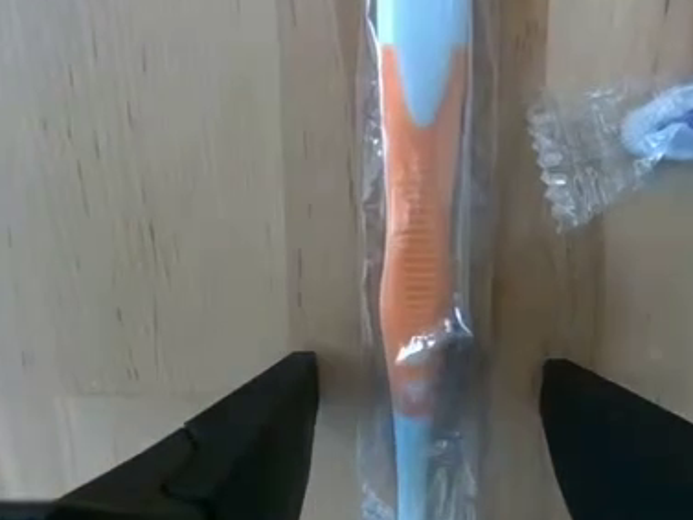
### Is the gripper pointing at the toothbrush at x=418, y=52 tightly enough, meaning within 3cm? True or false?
false

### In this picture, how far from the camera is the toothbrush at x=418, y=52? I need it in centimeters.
I'd say 9.3cm.

